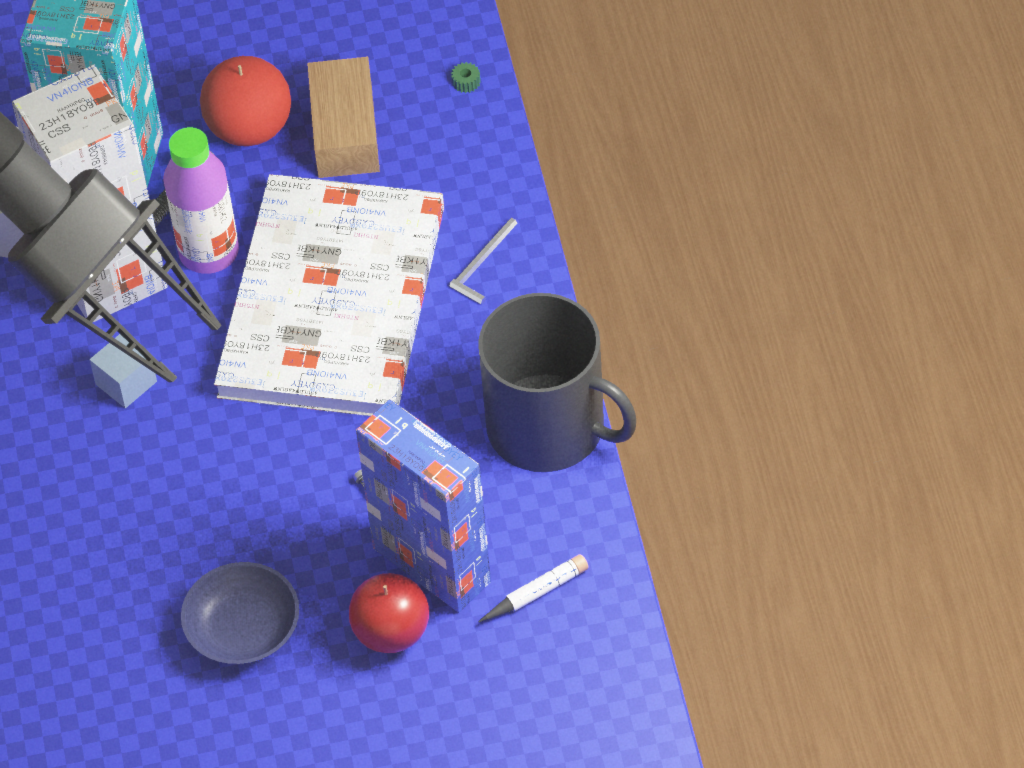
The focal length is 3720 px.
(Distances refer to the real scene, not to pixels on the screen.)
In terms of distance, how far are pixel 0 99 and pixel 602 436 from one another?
24.51 inches

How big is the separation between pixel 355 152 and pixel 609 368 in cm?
89.0

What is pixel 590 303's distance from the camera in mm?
3912

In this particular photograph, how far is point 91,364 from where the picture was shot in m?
2.913

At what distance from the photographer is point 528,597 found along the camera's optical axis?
279.4cm

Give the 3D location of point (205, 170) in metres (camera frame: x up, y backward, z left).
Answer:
(0.167, -2.905, 0.239)

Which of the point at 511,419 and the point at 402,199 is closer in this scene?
the point at 511,419

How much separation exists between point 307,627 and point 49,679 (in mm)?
196

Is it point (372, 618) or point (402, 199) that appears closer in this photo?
point (372, 618)

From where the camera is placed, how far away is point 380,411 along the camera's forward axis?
2711 mm

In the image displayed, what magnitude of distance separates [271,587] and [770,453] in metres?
1.084

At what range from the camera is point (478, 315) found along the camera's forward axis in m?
2.957

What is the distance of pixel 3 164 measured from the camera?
8.301 feet

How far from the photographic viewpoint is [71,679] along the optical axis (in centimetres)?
278.4

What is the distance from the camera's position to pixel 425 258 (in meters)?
2.968

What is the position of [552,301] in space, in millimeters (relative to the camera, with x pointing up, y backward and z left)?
(63, -2834, -31)

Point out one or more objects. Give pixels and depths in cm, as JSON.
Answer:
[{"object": "gear", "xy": [465, 77], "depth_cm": 309.6}, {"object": "bowl", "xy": [240, 612], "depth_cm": 280.6}]
